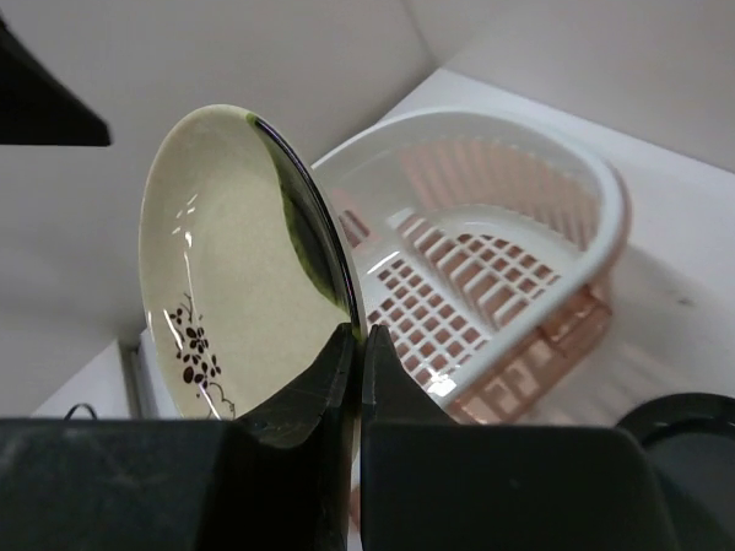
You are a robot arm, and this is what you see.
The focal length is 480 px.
The surface at [327, 314] has a depth from the camera of 15.8 cm.
With the surface at [247, 384] set to zero depth, the surface at [614, 88] sits at 32.0 cm.
The depth of the surface at [661, 291] is 44.2 cm.
Relative to the camera, the surface at [649, 182] sits at a depth of 51.1 cm.
Measured from the camera, the surface at [192, 185] is 19.8 cm away.
The scene depth at the surface at [650, 298] is 44.2 cm.
